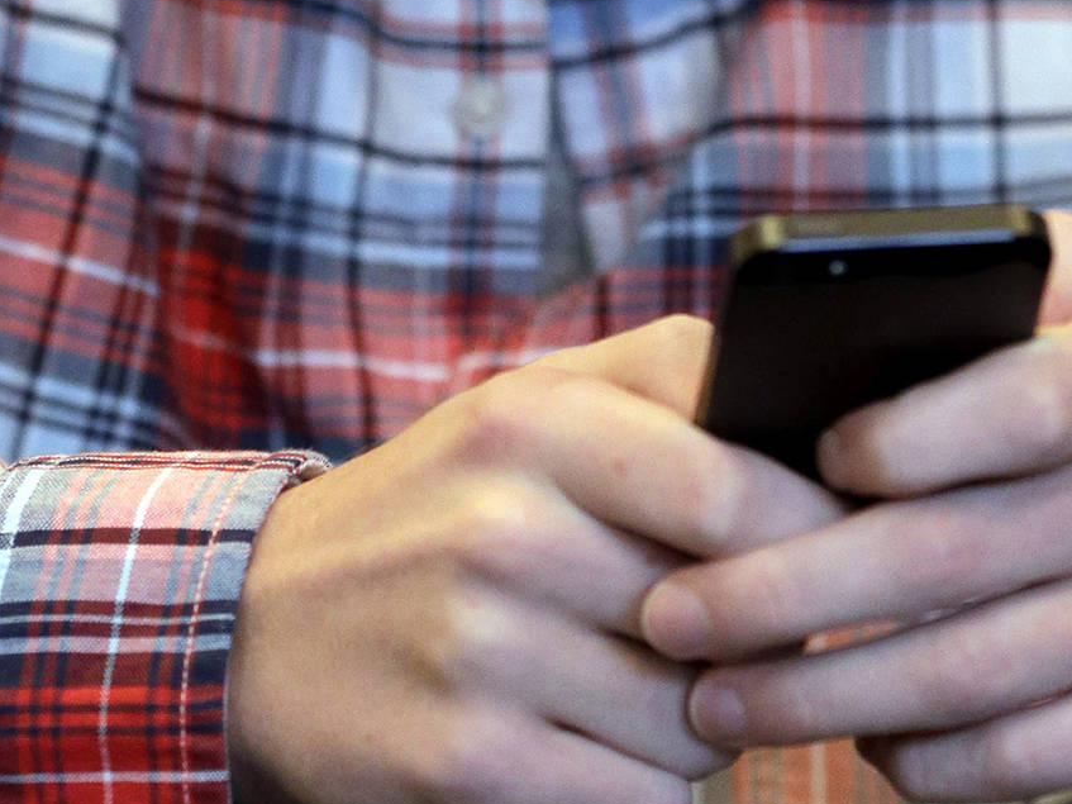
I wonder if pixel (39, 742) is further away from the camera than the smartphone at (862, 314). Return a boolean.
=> True
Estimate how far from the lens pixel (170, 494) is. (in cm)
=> Relative to the camera, pixel (170, 494) sits at a depth of 39.1 cm.
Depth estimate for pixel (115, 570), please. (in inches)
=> Pixel (115, 570) sits 15.1 in from the camera.
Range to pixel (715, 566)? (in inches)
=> Pixel (715, 566) appears at a camera distance of 13.5 in.
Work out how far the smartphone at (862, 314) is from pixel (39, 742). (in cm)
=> The estimated distance from pixel (39, 742) to the smartphone at (862, 314) is 20.6 cm.
